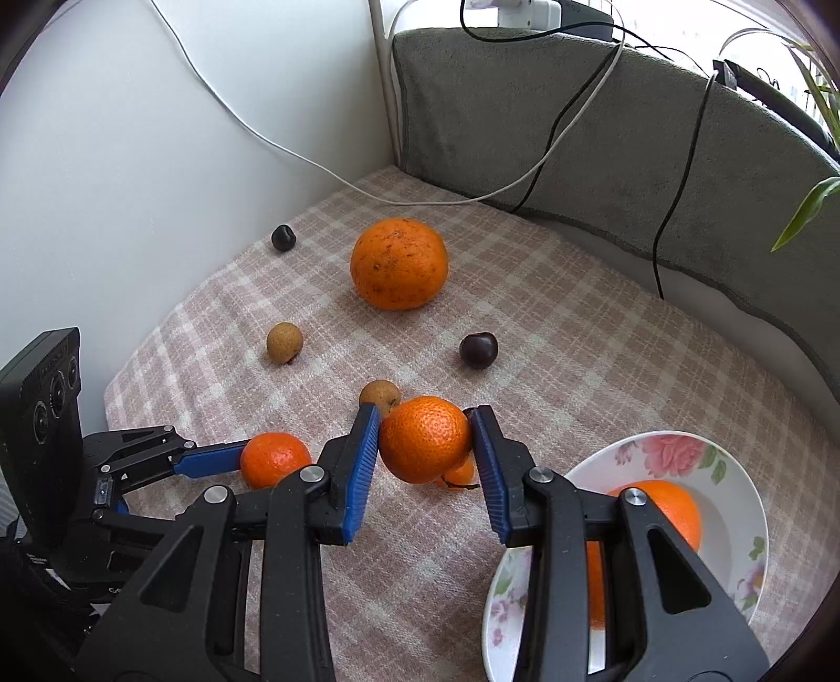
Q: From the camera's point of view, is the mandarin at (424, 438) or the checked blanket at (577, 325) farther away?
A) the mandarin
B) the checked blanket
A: B
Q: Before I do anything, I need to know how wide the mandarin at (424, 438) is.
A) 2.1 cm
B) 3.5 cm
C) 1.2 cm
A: B
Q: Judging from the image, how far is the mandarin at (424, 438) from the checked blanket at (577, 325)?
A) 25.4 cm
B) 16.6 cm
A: B
